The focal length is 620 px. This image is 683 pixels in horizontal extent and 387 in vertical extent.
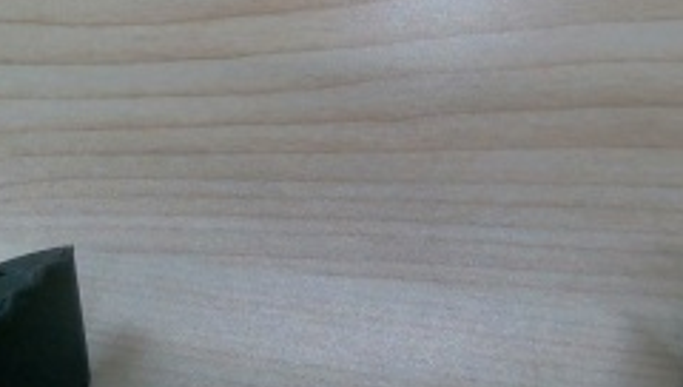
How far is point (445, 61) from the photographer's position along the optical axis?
12.7 centimetres

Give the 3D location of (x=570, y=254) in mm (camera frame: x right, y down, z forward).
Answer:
(39, 11, 106)

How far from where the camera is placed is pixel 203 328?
0.323 feet

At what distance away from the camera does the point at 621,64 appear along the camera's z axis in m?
0.127

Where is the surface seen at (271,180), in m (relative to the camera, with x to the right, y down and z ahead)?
(-0.013, -0.002, 0.113)

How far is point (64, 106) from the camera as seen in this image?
121 mm

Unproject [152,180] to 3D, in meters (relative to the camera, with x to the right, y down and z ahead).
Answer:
(-0.034, -0.002, 0.112)

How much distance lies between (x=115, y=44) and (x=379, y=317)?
3.11 inches

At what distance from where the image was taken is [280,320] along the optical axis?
3.91 inches

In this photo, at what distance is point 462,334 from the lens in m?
0.098

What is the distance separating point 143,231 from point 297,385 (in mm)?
38

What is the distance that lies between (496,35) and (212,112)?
0.061 meters

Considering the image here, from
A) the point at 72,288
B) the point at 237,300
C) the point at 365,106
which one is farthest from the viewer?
the point at 365,106

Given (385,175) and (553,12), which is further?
(553,12)

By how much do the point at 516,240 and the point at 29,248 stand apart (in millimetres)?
84

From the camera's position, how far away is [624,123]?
120 millimetres

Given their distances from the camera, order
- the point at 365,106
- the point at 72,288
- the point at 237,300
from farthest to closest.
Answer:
the point at 365,106 → the point at 237,300 → the point at 72,288

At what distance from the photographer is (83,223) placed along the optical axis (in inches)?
4.24

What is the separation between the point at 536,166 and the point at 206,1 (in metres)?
0.077

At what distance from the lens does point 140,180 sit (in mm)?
112

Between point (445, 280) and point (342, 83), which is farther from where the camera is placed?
point (342, 83)

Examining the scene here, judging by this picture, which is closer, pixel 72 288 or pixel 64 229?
pixel 72 288

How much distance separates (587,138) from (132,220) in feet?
0.279
